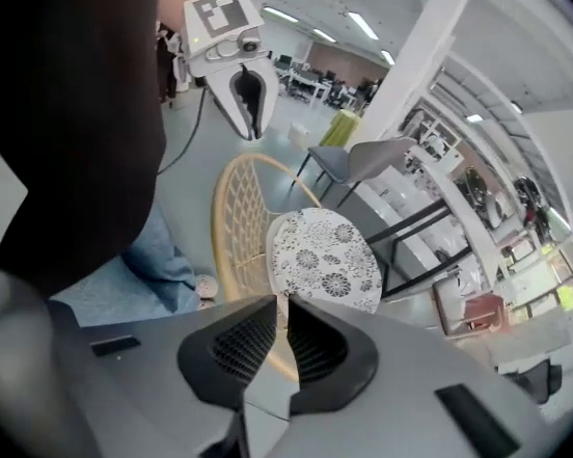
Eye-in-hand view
[request] From where this photo was taken, how far away is the surface at (373, 279) in cm? Leave out the unit.
[reply] 47.5
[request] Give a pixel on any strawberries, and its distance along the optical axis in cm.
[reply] Not in the image
